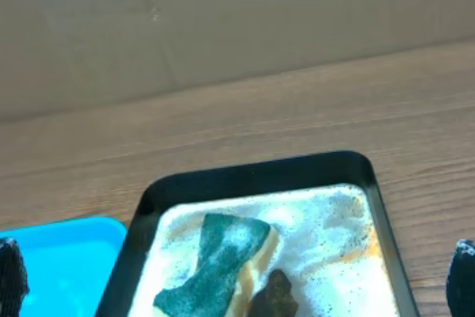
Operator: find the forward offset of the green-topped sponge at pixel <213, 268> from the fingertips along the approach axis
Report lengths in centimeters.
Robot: 14.5
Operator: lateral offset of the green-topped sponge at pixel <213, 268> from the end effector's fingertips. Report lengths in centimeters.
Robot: 1.4 left
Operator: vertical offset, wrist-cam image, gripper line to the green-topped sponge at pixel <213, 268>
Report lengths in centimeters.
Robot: 14.7 down
